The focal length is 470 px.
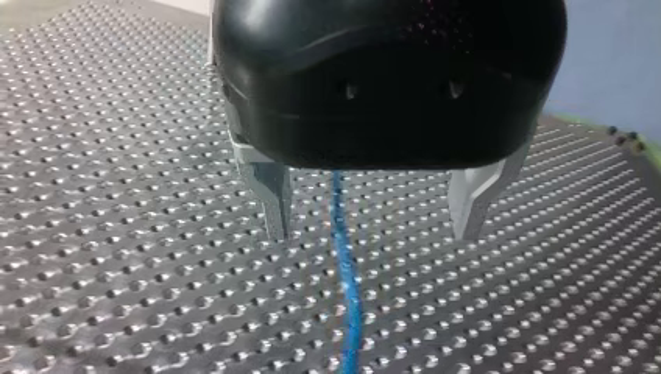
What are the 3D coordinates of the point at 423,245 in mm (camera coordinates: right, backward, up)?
(70, -378, -35)

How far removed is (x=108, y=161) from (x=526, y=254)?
1.141 feet

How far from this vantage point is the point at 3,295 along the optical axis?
26.2 cm

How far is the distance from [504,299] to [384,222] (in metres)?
0.11

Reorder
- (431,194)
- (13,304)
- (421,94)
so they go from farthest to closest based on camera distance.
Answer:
1. (431,194)
2. (13,304)
3. (421,94)

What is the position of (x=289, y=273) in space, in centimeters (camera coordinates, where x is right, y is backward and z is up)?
(-3.2, -32.4, -4.9)

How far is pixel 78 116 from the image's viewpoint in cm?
41.0

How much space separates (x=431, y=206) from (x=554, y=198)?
14.9cm

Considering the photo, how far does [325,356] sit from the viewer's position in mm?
278

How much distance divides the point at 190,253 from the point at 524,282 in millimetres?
251

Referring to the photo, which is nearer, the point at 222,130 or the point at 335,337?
the point at 335,337

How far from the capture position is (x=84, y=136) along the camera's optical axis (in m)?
0.39

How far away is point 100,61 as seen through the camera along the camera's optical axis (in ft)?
1.62

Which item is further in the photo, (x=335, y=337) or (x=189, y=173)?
(x=189, y=173)

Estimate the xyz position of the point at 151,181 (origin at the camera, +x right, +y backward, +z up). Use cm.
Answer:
(-14.1, -36.4, 1.5)

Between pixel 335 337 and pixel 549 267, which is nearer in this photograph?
pixel 335 337

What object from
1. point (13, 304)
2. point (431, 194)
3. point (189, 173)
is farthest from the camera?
point (431, 194)

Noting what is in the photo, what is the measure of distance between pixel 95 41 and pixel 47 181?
0.840 ft

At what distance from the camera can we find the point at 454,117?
8.4 cm

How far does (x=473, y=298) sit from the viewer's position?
0.34 m

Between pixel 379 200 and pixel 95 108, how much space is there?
26.5 centimetres

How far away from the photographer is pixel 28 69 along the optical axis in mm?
450

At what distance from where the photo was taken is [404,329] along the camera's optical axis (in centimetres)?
30.7
